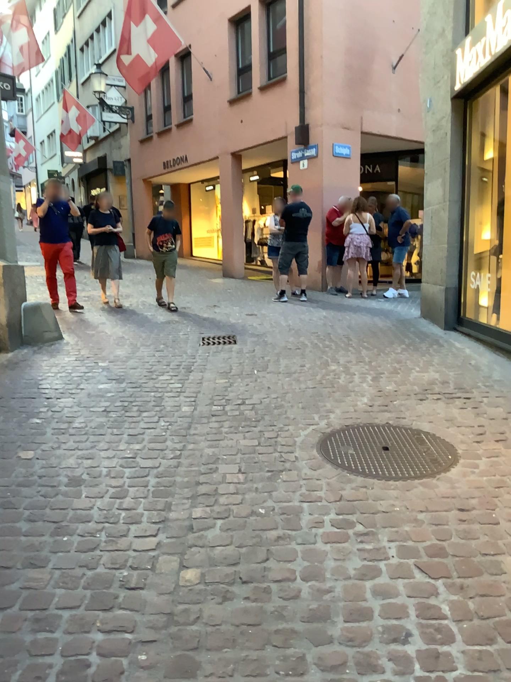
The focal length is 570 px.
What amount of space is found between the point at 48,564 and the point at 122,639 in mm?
509

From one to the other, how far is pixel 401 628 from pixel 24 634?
113 cm

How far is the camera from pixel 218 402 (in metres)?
3.75

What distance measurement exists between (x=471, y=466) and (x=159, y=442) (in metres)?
1.61

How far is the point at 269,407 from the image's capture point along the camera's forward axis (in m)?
3.63

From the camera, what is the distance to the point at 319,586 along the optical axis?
6.15ft

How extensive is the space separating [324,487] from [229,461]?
21.8 inches

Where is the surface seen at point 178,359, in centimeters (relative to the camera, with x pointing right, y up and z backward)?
(-65, -22, -480)

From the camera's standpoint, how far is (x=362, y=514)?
2.31 meters

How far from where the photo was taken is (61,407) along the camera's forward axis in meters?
3.67

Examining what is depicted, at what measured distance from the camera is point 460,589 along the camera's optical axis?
6.02 ft

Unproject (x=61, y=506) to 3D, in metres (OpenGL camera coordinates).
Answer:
(-0.83, -0.74, -2.44)

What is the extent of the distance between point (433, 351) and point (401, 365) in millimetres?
537

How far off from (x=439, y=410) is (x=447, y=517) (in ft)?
4.27

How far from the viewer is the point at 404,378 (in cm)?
415

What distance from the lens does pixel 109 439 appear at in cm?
315

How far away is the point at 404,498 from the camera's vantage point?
2.43 m

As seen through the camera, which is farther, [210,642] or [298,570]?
[298,570]

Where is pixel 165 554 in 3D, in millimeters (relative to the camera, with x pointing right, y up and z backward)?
(-331, -816, -2094)
